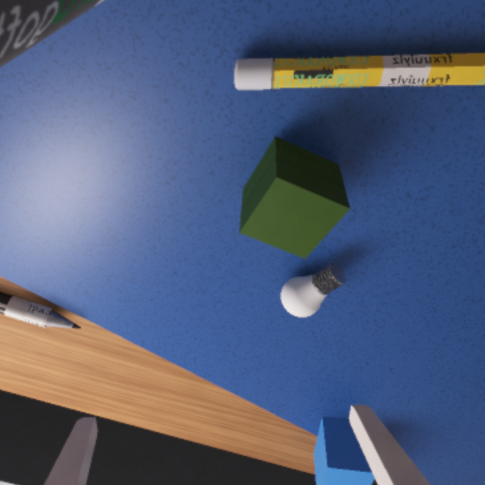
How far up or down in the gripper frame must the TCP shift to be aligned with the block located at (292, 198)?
Target offset 65mm up.
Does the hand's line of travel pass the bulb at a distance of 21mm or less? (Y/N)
N
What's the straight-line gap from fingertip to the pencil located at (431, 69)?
Around 134mm, I'd say.
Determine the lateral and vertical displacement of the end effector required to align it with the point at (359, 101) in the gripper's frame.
54mm to the right and 98mm up.
